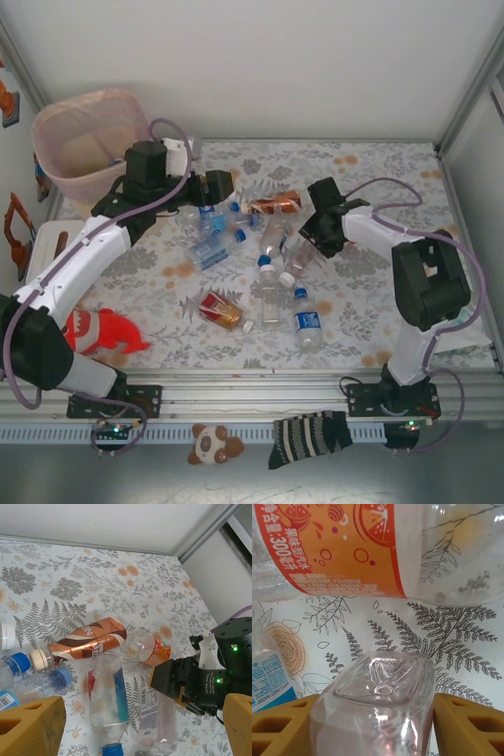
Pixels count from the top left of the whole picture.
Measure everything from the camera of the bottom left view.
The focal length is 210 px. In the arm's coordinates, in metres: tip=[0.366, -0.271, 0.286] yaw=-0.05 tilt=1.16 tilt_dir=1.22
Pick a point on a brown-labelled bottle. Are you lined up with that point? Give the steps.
Brown-labelled bottle: pixel (85, 642)
Spot straight below the gripper: (32, 755)
Gap right in the picture ≈ 0.032 m
Gap up in the picture ≈ 0.160 m
Picture right, in the arm's axes = (cos(yaw), sin(yaw)) = (cos(-0.05), sin(-0.05)) = (0.999, -0.050)
Picture up, in the arm's axes = (-sin(yaw), cos(yaw)) = (0.050, 0.999)
Move = gap right × picture right + gap up × picture up = 0.032 × (0.999, -0.050) + 0.160 × (0.050, 0.999) = (0.040, 0.158) m
Goal = tip + move = (0.366, -0.271) + (0.040, 0.158) = (0.406, -0.113) m
Distance to move = √(0.040² + 0.158²) = 0.163 m
Lined up (within 0.02 m)? 0.163 ≥ 0.02, so no
